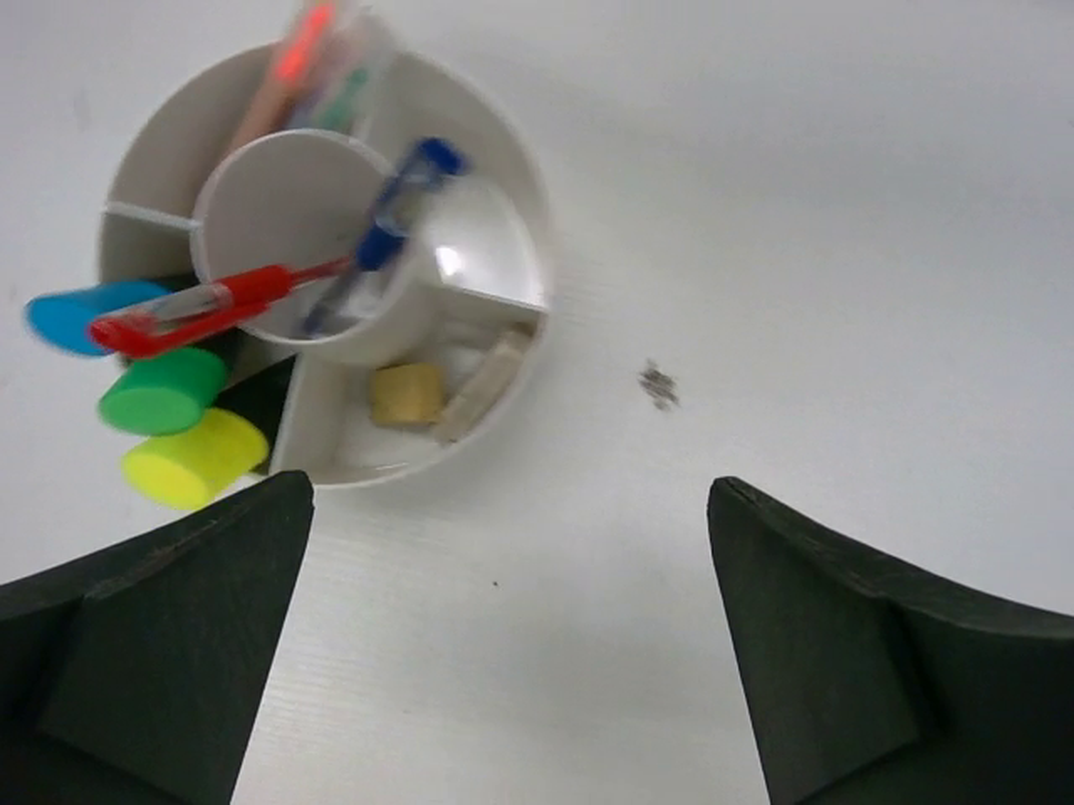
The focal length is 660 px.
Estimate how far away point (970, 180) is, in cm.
30.6
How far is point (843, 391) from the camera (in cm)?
30.3
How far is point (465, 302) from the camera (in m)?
0.236
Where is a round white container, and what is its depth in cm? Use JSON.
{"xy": [504, 185], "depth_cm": 23.4}
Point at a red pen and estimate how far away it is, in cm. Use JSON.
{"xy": [218, 302], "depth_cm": 16.7}
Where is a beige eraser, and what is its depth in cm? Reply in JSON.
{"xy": [408, 394], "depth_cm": 24.5}
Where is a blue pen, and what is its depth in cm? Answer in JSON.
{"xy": [390, 225], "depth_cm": 18.5}
